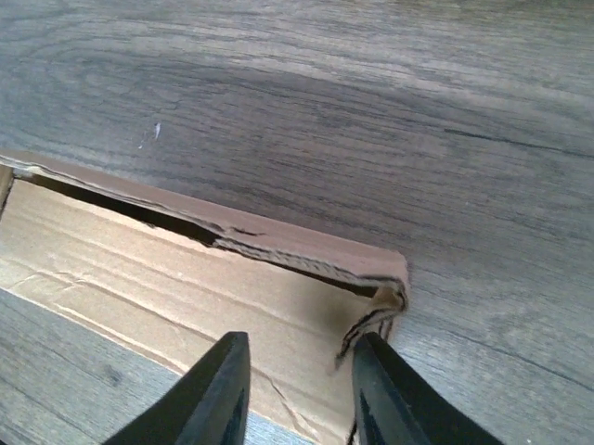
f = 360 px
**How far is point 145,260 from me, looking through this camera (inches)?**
5.4

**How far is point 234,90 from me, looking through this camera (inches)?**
9.4

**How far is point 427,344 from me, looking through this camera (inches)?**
7.5

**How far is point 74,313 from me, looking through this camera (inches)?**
5.8

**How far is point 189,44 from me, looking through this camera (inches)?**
10.0

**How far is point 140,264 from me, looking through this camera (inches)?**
5.4

